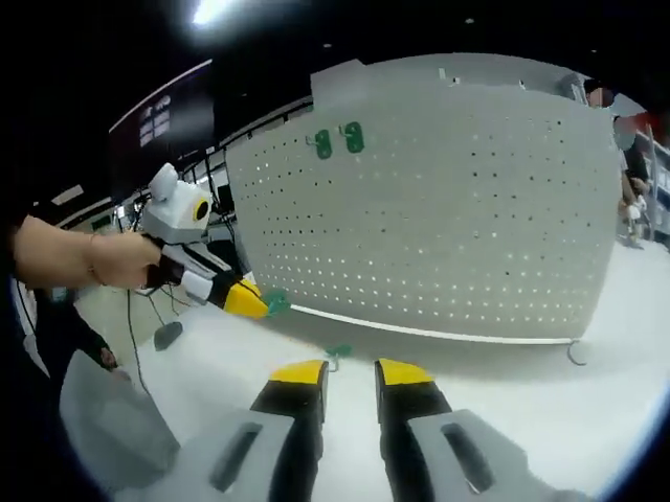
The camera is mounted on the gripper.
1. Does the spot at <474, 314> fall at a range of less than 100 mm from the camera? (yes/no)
no
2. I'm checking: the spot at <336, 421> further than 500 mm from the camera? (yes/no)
no
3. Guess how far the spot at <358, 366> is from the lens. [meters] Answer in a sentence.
The distance from the camera to the spot at <358, 366> is 0.308 m.
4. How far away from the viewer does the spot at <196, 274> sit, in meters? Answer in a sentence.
The spot at <196, 274> lies at roughly 0.174 m from the camera.
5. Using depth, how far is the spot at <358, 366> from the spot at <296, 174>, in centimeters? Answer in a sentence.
Measured in 3D, the distance from the spot at <358, 366> to the spot at <296, 174> is 32.1 cm.
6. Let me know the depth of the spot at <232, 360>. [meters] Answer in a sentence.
Relative to the camera, the spot at <232, 360> sits at a depth of 0.335 m.
